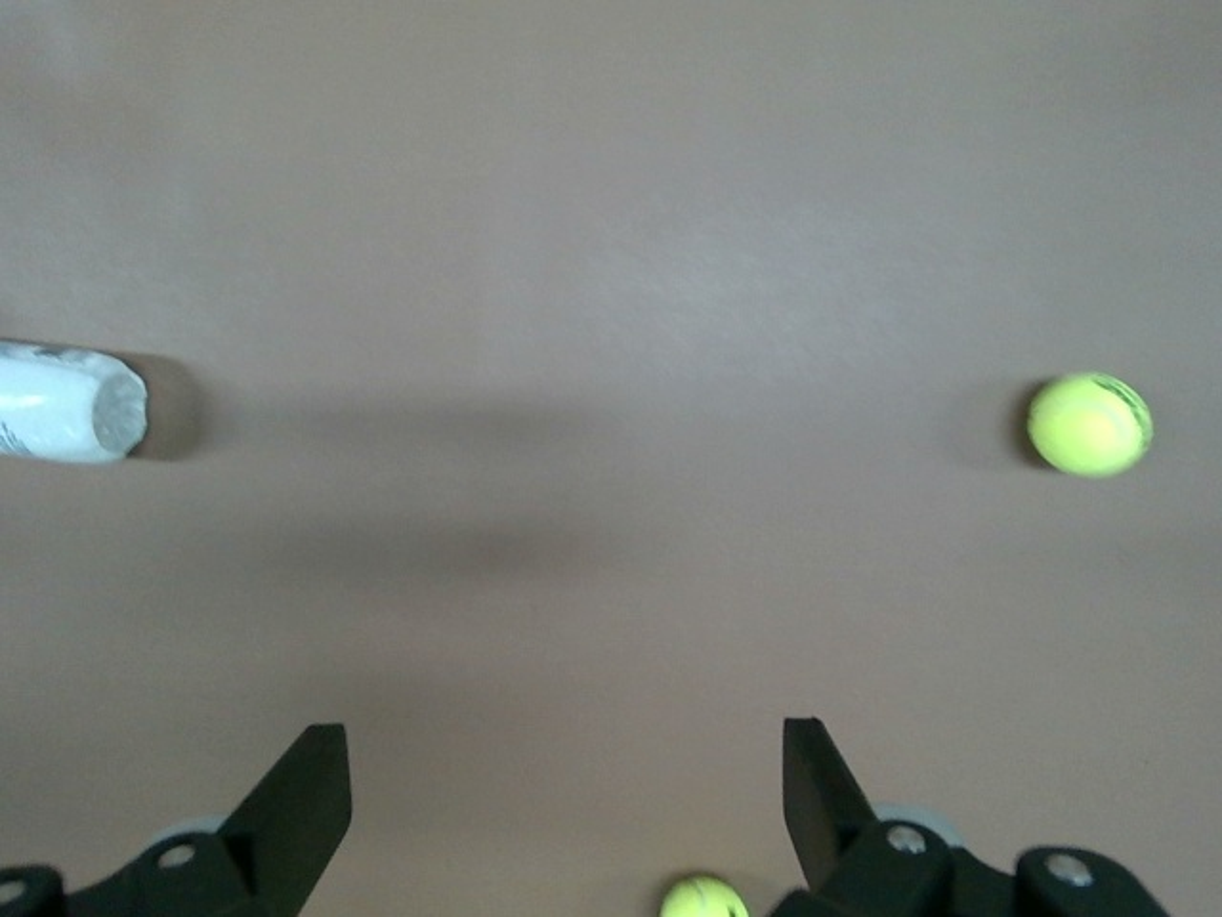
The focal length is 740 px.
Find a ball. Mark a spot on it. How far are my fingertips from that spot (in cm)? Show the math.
Where the fingertips would meet: pixel (566, 730), depth ≈ 16.4 cm
Ball: pixel (1089, 421), depth ≈ 46.9 cm
Forward = object depth - fingertip depth = 46.9 - 16.4 = 30.5 cm
Right of the fingertips ≈ 31.4 cm
Down from the fingertips ≈ -8.5 cm
Distance = sqrt(forward^2 + right^2 + down^2) = sqrt(30.5^2 + 31.4^2 + (-8.5)^2) = 44.6 cm
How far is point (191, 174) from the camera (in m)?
0.501
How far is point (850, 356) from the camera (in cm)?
51.7
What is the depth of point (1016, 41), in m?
0.484
